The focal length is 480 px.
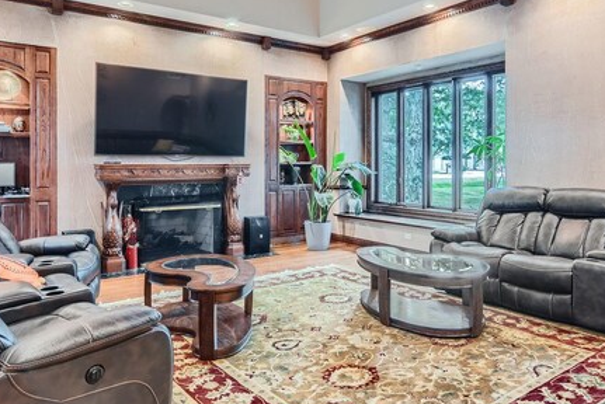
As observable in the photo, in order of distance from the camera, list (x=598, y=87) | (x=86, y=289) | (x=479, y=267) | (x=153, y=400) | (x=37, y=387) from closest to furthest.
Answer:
(x=37, y=387)
(x=153, y=400)
(x=86, y=289)
(x=479, y=267)
(x=598, y=87)

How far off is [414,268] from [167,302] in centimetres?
234

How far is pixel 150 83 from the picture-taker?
621 centimetres

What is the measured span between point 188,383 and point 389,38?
5398mm

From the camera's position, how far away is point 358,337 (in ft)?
11.7

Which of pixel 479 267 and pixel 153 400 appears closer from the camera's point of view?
pixel 153 400

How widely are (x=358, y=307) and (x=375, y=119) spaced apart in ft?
14.2

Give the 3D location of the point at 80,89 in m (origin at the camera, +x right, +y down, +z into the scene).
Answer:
(-2.64, -1.36, 5.89)

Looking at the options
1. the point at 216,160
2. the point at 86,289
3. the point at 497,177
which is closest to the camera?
the point at 86,289

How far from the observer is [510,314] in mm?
3977

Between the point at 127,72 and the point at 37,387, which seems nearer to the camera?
the point at 37,387

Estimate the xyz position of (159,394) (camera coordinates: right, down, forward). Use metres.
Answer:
(-0.66, 0.90, 2.35)

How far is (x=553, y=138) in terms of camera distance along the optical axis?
15.6 ft

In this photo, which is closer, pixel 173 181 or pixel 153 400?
pixel 153 400

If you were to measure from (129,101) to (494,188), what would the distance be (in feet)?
15.1

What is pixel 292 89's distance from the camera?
750 cm

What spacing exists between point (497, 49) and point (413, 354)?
3.99 m

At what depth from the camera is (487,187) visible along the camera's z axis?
6.07 meters

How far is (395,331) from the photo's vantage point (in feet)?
11.9

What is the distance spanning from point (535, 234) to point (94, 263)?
13.1 feet

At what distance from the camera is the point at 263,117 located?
23.7ft

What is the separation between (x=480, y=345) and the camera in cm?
331

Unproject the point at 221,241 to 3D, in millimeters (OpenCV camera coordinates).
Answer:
(-1143, 560, 6957)
